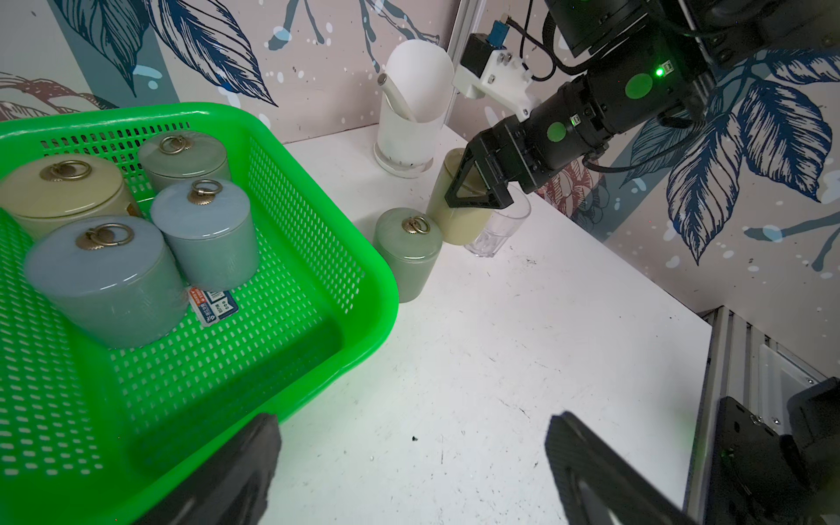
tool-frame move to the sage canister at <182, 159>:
left: 243 millimeters, up: 34 millimeters, forward: 255 millimeters
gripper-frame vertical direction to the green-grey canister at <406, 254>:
down
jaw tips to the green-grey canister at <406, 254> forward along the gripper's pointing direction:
219 millimeters
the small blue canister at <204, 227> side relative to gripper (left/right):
left
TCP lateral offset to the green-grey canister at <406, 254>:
left: 9 millimeters
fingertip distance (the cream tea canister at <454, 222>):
282 millimeters
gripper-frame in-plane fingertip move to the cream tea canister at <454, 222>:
right: 49 millimeters, down: 39 millimeters
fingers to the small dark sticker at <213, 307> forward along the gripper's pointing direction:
194 millimeters
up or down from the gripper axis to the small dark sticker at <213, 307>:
down
